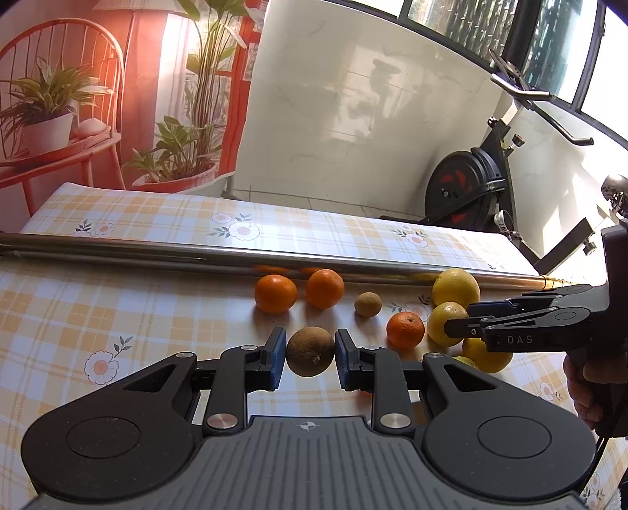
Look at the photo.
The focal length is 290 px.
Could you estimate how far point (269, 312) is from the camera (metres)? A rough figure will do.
Approx. 0.26 metres.
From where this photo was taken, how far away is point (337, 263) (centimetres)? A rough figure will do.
Approx. 31 centimetres.
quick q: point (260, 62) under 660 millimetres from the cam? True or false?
False.
